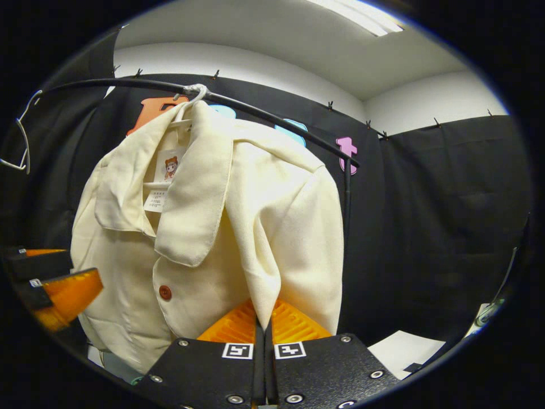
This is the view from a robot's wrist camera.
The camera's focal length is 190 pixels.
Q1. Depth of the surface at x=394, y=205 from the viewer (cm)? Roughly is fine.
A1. 110 cm

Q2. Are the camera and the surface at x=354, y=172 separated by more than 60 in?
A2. No

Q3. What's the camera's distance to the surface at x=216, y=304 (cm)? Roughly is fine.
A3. 12 cm

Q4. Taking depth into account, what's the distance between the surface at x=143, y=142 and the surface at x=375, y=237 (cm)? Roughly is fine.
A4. 132 cm

